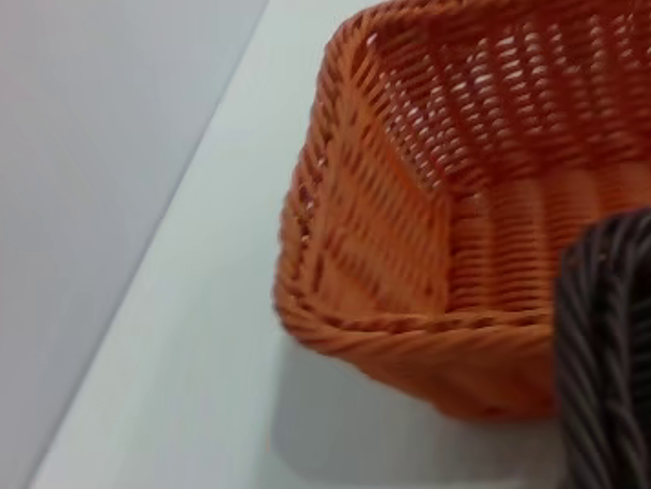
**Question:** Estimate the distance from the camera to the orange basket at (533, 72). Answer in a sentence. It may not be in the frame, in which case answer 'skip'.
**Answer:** The orange basket at (533, 72) lies at roughly 20.3 inches from the camera.

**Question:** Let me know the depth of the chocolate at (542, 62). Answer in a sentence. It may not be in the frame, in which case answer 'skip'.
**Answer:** skip

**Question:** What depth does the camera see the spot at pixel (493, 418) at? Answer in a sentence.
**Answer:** The camera is separated from the spot at pixel (493, 418) by 17.0 inches.

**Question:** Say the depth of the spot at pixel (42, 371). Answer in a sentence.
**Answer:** The distance from the camera to the spot at pixel (42, 371) is 20.8 inches.

